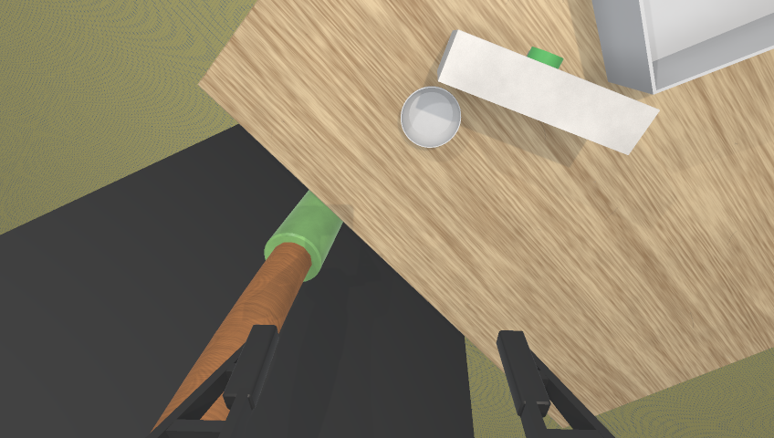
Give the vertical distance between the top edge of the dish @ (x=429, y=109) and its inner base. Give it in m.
0.02
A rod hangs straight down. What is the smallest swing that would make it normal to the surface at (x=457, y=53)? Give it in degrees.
0
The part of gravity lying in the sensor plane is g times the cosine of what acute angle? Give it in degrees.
62
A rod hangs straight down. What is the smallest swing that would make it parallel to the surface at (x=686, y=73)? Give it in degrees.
1
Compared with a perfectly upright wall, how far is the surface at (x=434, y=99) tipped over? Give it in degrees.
90
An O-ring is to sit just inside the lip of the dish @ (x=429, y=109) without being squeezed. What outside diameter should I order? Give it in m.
0.07
